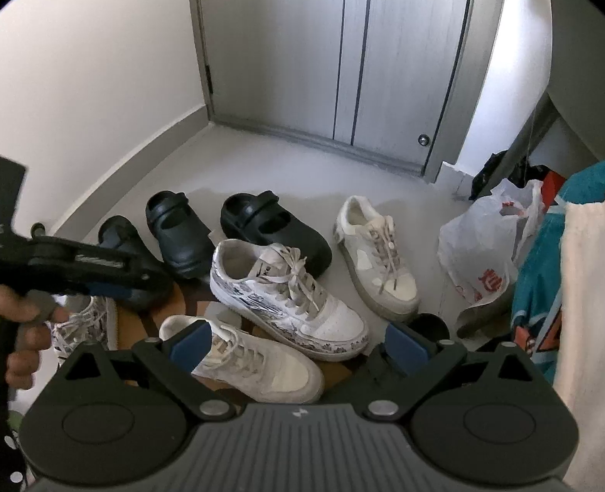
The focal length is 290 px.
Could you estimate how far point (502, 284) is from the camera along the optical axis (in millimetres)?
399

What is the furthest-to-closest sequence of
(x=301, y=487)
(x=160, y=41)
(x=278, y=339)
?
(x=160, y=41)
(x=278, y=339)
(x=301, y=487)

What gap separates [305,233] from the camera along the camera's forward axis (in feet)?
1.608

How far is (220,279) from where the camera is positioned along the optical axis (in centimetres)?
42.6

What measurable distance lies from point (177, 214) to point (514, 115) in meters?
0.737

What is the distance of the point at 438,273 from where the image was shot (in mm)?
530

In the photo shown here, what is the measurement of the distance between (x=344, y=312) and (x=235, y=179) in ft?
1.468

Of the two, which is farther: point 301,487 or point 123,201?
point 123,201

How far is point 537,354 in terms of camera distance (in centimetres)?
13.6

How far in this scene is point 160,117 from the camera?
703 millimetres

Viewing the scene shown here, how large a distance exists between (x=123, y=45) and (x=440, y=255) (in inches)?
34.92

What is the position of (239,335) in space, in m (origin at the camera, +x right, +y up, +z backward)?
(-0.085, -0.120, -0.371)

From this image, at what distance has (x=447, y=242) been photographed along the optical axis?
0.527 m

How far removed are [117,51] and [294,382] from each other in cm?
79.3

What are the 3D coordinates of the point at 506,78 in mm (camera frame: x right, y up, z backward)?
(420, 354, -409)

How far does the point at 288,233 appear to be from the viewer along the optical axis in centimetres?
48.7

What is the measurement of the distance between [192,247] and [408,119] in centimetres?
55.4

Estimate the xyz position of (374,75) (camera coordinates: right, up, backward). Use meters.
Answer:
(0.163, 0.392, -0.564)

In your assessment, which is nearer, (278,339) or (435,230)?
(278,339)

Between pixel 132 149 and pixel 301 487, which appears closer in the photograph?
pixel 301 487

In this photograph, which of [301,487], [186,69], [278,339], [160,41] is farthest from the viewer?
[186,69]

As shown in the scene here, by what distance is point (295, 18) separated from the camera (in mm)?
523

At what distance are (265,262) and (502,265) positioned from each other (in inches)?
15.02
